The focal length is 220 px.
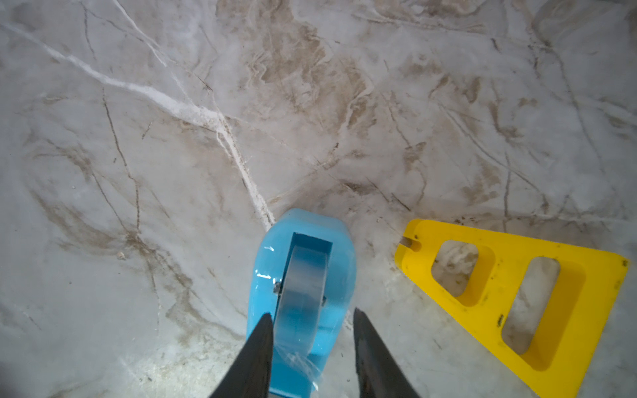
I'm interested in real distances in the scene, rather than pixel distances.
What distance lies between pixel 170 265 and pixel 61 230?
0.281 feet

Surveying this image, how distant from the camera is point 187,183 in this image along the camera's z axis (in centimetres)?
16.1

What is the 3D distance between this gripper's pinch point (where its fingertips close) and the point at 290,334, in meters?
0.02

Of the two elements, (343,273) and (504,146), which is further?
(504,146)

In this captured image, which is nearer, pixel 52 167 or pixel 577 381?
pixel 577 381

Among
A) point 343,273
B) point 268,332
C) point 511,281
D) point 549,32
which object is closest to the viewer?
point 268,332

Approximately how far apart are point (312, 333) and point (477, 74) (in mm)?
190

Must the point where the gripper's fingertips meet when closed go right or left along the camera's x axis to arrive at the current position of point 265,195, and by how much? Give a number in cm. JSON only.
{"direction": "left", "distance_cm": 3.5}

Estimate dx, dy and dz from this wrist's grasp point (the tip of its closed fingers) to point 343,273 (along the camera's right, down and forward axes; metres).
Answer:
(0.014, -0.014, 0.018)

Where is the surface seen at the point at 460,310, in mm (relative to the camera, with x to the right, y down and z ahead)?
(90, 65, 137)

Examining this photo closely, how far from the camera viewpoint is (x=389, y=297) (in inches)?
6.07

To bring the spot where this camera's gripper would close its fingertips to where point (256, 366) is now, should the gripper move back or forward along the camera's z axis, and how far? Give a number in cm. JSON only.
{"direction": "back", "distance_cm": 2.7}

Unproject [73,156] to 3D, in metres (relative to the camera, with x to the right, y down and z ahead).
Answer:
(-0.178, -0.029, 0.165)

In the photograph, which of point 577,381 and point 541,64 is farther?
point 541,64

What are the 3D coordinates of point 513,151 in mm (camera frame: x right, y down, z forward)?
(138, -30, 154)

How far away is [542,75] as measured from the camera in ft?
0.51

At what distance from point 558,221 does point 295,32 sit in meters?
0.22

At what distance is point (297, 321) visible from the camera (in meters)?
0.10

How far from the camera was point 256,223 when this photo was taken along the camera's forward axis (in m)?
0.16

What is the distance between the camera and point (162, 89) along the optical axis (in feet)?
0.54

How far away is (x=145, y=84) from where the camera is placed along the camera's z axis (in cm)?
16.5

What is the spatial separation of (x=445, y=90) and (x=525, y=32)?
6.8cm

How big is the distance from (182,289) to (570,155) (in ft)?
0.93

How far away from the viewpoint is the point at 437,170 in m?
0.16

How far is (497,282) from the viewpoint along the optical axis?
13.7cm

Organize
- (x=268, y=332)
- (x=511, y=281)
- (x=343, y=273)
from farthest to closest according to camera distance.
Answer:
(x=511, y=281) > (x=343, y=273) > (x=268, y=332)

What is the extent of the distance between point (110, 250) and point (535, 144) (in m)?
0.31
